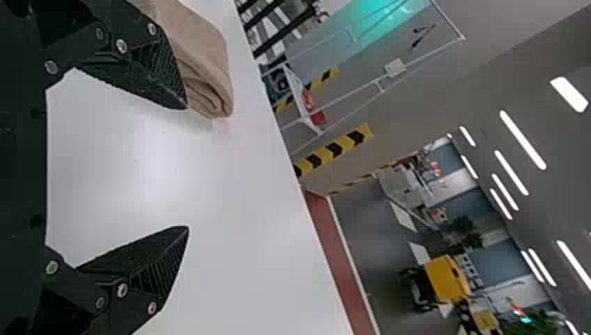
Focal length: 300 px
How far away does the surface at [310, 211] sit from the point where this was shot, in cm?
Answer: 268.2 cm
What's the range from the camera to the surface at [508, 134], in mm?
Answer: 5913 mm
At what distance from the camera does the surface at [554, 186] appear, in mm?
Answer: 5194 mm
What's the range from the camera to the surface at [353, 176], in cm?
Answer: 286.8 cm
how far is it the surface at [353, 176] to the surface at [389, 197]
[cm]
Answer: 432.2 cm
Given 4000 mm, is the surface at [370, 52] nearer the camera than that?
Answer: yep
